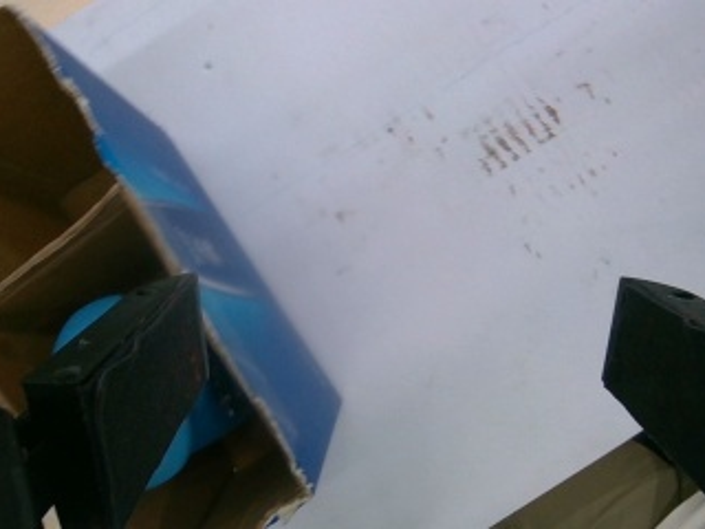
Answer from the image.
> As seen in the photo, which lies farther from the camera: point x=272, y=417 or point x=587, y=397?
point x=587, y=397
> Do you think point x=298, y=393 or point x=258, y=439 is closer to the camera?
point x=298, y=393
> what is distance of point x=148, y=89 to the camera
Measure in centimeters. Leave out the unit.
37.3
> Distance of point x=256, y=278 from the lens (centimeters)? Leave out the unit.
34.6
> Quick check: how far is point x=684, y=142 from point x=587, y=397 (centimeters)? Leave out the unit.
20.9
